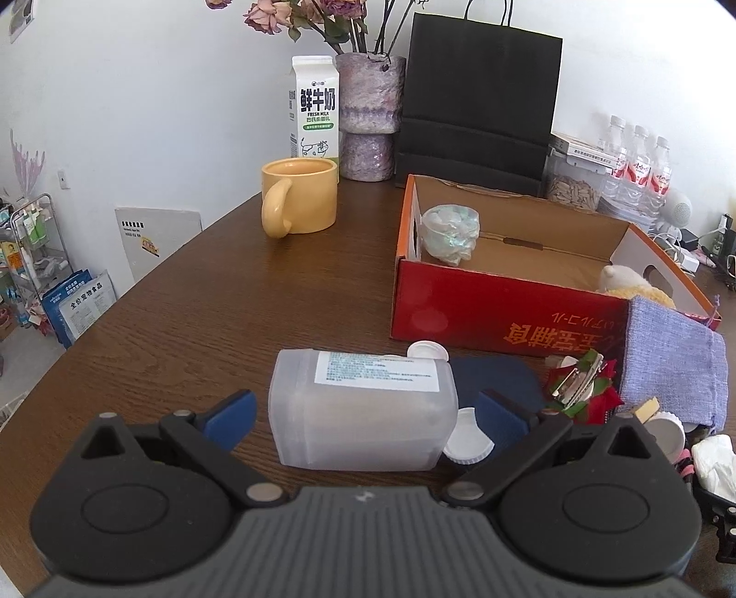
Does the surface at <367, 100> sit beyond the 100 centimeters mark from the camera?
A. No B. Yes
A.
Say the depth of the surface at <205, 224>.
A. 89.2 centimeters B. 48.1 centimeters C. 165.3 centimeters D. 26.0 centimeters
A.
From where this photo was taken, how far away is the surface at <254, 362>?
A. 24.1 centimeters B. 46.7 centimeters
A.
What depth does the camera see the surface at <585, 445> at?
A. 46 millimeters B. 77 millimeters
B.
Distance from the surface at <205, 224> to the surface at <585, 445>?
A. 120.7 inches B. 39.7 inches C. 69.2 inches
B.
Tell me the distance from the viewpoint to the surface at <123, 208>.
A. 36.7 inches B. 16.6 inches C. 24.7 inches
A.
